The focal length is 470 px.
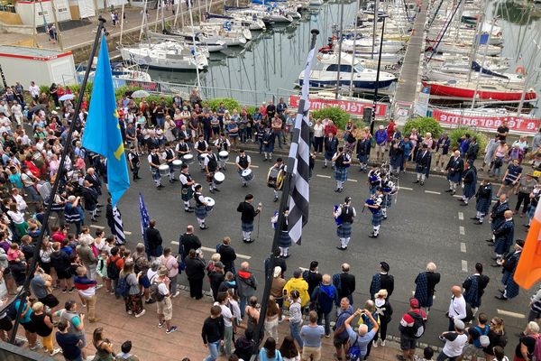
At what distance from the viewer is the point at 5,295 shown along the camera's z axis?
35.5 ft

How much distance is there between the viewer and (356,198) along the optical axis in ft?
52.1

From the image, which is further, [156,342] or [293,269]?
[293,269]

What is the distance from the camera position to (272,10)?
60.0 m

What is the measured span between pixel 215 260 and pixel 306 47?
46.8 m

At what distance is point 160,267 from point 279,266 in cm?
246

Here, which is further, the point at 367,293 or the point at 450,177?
the point at 450,177

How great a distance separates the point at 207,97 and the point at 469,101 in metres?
16.1

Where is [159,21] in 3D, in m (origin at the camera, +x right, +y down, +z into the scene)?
(-12.19, -17.42, 51.78)

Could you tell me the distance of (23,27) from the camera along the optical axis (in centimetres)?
4294

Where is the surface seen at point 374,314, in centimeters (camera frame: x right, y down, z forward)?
(194, 249, 880)

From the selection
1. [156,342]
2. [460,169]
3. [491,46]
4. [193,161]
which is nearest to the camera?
[156,342]

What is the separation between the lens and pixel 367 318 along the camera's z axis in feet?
28.1

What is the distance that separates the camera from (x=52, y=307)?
9695mm

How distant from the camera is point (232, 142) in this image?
1973 cm

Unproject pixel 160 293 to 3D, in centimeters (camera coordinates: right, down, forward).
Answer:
(-219, 226, 945)

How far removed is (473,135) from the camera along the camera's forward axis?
58.2 ft

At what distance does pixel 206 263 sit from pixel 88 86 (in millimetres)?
16170

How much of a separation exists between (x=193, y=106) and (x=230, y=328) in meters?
13.9

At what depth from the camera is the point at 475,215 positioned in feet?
48.6

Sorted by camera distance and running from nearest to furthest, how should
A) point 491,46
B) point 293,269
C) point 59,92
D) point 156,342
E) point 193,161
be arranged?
point 156,342 < point 293,269 < point 193,161 < point 59,92 < point 491,46

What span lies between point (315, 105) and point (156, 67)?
24.0 meters

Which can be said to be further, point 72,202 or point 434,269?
point 72,202
